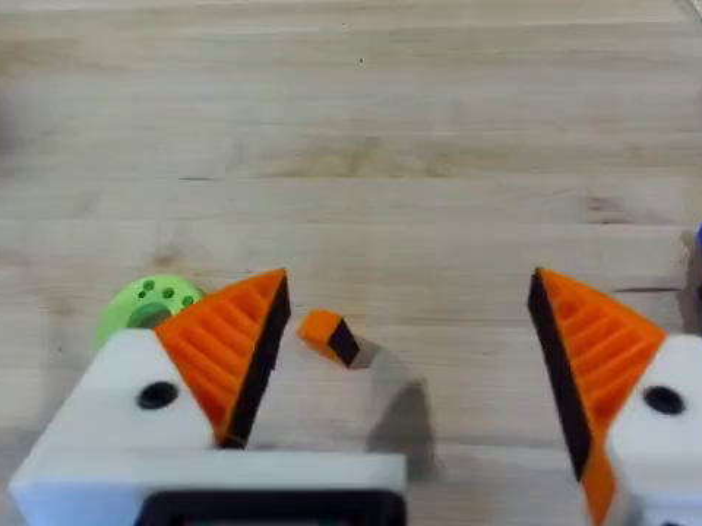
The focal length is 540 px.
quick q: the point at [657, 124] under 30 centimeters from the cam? no
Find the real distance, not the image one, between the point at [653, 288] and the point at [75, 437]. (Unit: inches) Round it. 16 inches
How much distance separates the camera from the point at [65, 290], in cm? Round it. 49 centimeters
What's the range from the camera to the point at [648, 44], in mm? 499 millimeters
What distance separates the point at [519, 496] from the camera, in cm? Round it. 37 centimeters
